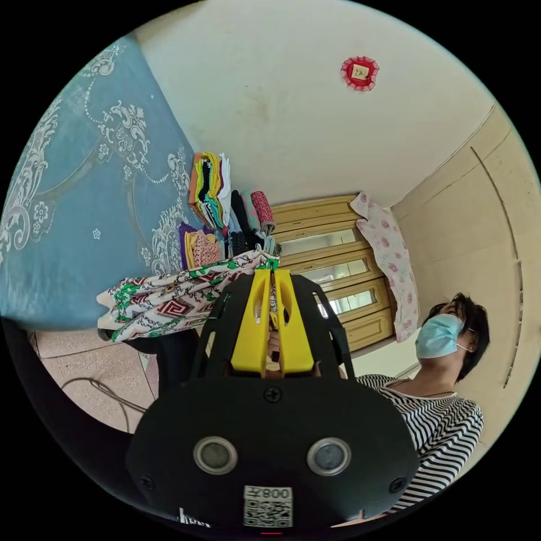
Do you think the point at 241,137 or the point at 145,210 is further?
the point at 241,137

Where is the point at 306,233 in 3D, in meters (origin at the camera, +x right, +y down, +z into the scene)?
(0.459, -0.559, 2.042)

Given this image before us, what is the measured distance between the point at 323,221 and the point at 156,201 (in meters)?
1.996

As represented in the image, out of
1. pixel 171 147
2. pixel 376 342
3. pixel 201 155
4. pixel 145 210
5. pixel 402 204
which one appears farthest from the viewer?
pixel 402 204

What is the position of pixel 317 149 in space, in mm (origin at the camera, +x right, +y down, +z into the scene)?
(451, -1235, 1236)

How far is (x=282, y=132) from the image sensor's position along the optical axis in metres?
1.003

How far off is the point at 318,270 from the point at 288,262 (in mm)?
420

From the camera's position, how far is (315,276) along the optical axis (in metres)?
2.031

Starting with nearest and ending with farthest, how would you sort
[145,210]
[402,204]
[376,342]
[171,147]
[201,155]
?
[145,210], [171,147], [201,155], [376,342], [402,204]

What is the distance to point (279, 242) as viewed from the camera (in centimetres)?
204.6

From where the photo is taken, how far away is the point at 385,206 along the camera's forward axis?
257.2 centimetres

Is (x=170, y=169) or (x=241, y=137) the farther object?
(x=241, y=137)

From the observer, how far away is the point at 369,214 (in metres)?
2.029

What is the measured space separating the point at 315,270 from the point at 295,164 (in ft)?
4.303

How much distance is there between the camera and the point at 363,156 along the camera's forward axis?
4.329 ft

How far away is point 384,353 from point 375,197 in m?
2.614

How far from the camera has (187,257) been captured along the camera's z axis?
0.722m

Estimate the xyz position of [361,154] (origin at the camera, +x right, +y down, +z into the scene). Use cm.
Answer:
(100.2, -134.8, 128.9)

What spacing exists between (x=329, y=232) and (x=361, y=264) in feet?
2.077

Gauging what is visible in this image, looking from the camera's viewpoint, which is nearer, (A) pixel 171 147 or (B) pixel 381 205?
(A) pixel 171 147

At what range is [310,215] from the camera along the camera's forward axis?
2072 millimetres

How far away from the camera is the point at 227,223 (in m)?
1.165

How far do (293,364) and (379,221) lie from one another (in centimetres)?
265.7
